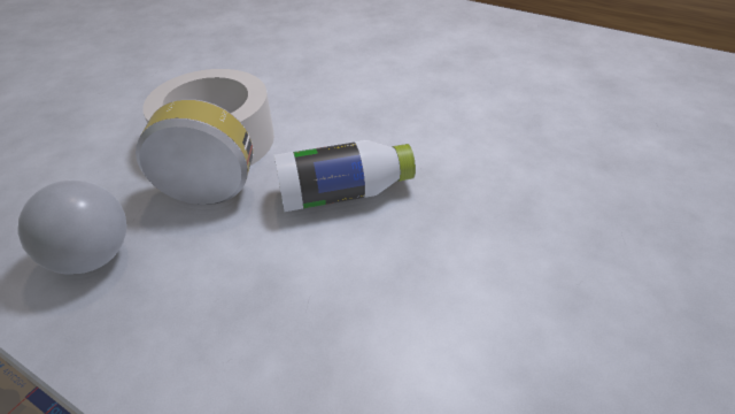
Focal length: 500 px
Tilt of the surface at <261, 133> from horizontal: 90 deg
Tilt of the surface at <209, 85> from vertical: 0 deg
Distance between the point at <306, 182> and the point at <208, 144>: 8 centimetres
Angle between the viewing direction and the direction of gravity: 47 deg
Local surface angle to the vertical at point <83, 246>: 12 deg
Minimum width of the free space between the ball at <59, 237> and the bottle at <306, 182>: 11 centimetres
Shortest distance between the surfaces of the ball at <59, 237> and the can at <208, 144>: 3 centimetres
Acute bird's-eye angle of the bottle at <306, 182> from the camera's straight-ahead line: 77 deg
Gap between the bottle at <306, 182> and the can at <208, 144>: 2 centimetres
